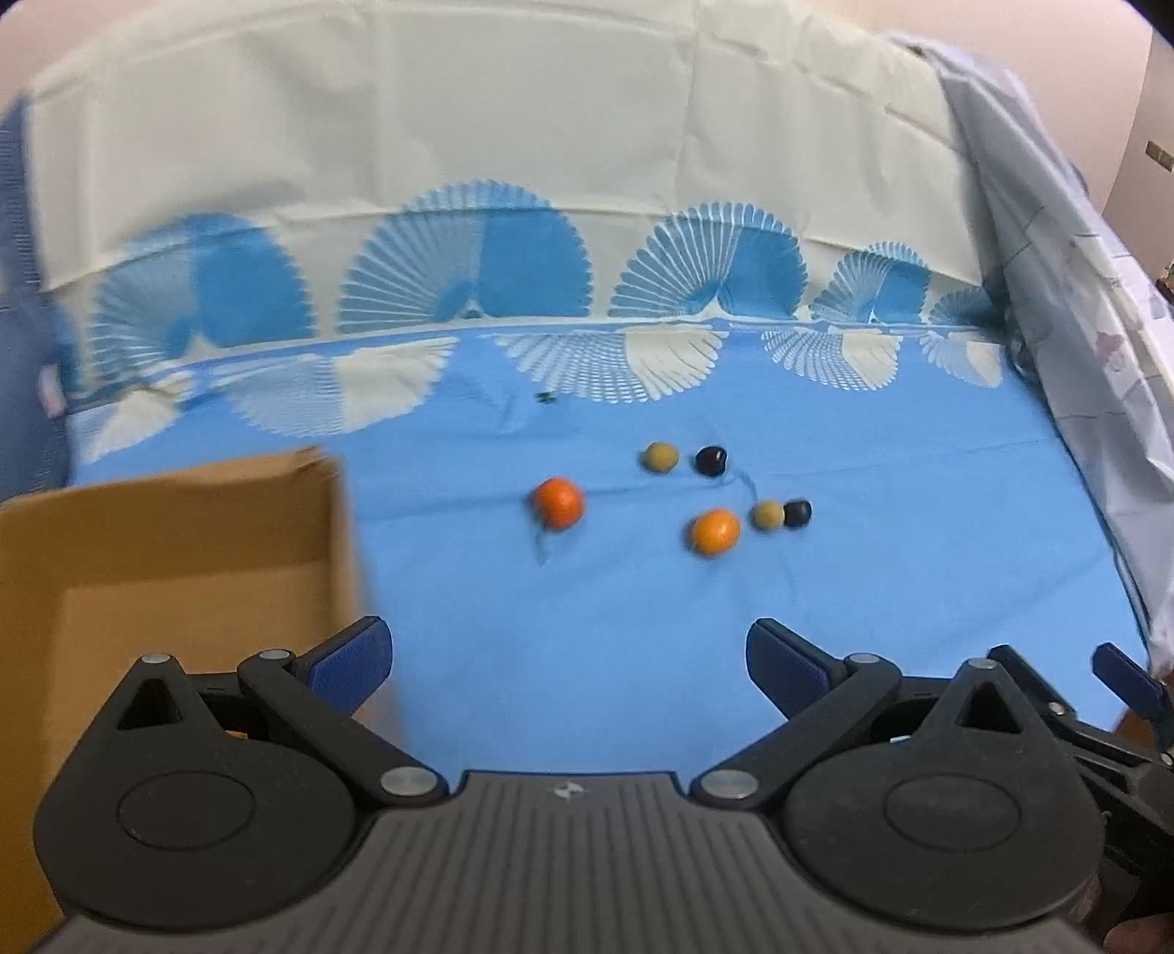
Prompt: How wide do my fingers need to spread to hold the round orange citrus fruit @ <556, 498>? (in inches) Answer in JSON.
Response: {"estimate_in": 1.4}

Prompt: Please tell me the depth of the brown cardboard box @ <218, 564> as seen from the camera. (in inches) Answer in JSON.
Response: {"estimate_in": 12.7}

